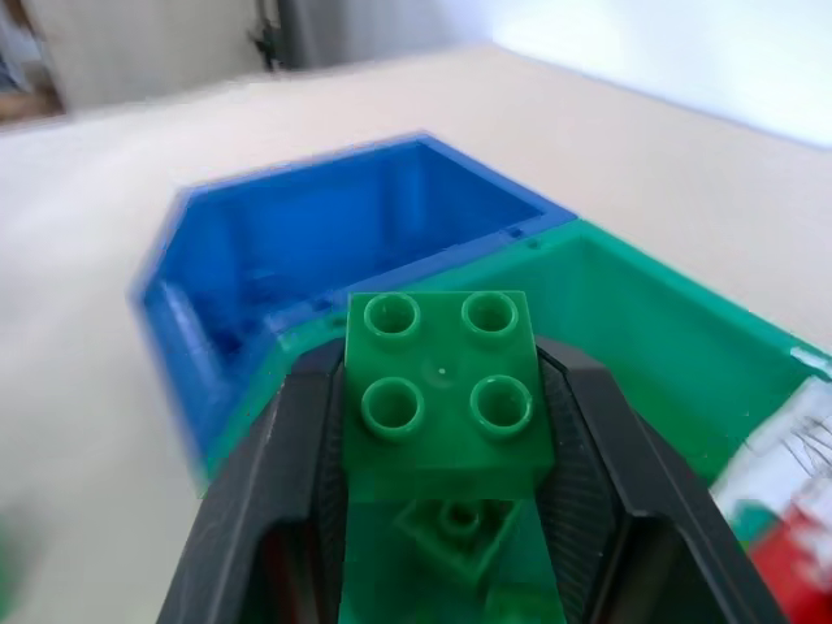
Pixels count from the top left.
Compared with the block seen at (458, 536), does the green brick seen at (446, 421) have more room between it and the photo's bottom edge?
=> yes
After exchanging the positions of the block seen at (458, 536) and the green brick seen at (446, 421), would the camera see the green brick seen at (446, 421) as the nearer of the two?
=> no
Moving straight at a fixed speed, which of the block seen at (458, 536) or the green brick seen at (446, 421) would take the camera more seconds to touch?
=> the block
